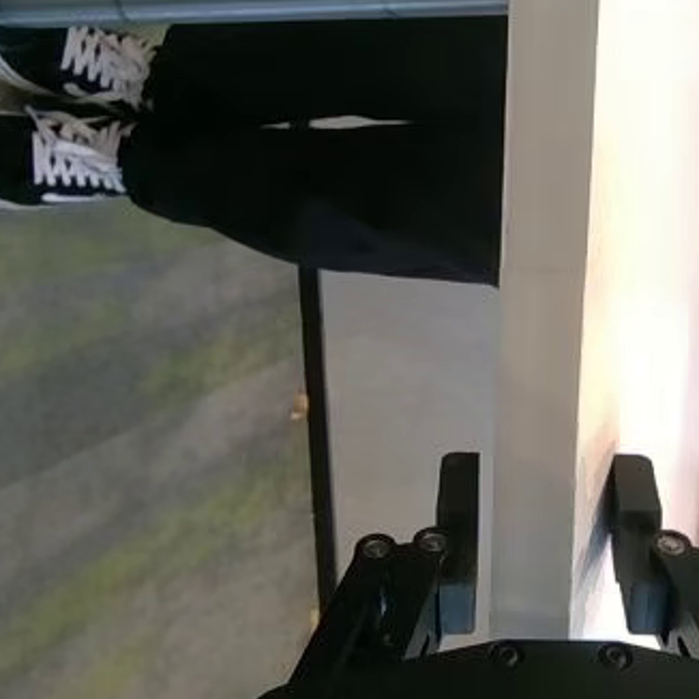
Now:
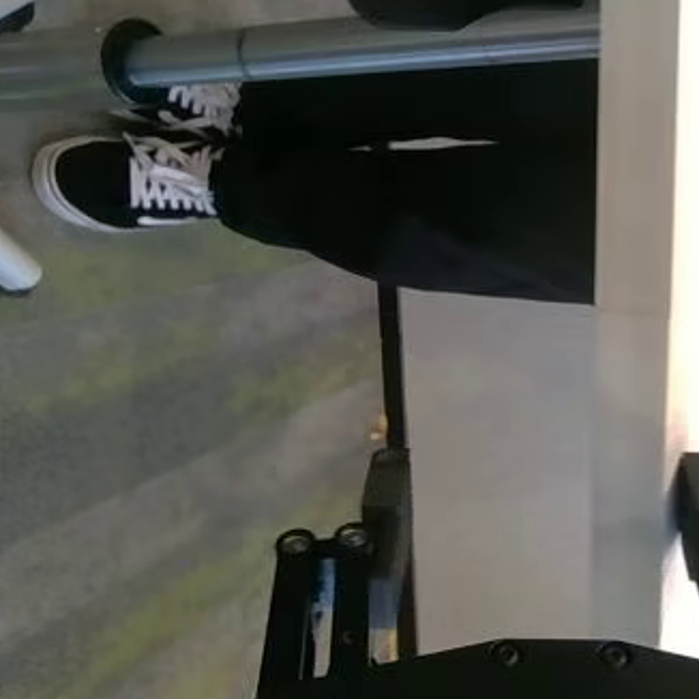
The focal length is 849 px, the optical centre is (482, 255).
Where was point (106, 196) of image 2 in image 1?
[7, 172]
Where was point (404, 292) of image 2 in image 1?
[323, 273]
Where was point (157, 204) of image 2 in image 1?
[62, 181]
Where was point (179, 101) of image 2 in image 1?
[85, 74]
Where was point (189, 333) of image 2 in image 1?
[99, 313]
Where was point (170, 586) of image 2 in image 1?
[81, 570]
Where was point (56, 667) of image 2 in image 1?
out of view
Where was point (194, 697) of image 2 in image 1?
[107, 682]
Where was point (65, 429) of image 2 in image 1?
out of view
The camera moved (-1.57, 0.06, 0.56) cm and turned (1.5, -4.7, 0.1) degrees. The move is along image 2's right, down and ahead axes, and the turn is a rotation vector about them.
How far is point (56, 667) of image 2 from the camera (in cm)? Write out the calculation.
Same point in image 1: out of view, so can't triangulate
Estimated depth: about 94.2 cm
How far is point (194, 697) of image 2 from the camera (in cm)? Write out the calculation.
Same point in image 1: (107, 682)
Lens distortion: small
Corrected for the turn = (107, 682) rotated by (-1.5, 4.7, -0.1) degrees = (184, 697)
Shift in x = 184 - 194 = -10 px
Pixels from centre = 184 - 482 = -298 px
Depth = (focal length * move right - pixels from centre * move ahead) / shift = (849 * (-1.57) - (-298) * 0.56) / (-10) = (-1332.93 - (-166.88)) / (-10) = -1166.05 / (-10) = 116.6 cm
